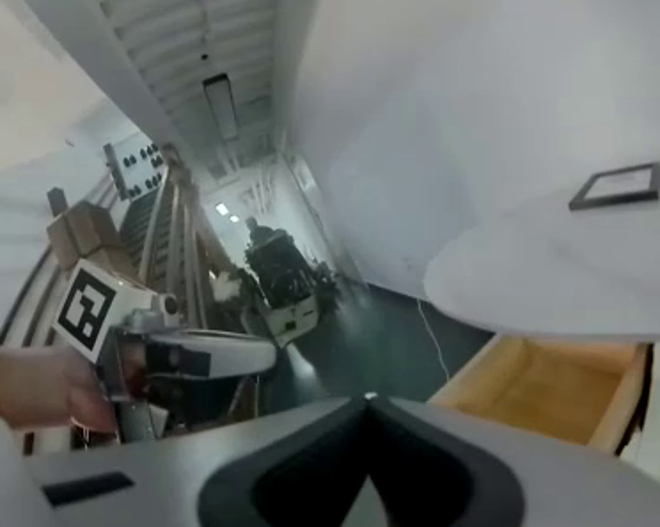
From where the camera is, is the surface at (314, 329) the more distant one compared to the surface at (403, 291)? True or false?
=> True.
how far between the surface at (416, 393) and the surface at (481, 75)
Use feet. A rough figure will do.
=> 5
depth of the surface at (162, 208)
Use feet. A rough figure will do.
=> 5
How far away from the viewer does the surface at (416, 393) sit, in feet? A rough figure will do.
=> 4
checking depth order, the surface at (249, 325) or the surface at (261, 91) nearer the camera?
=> surface at (249, 325)
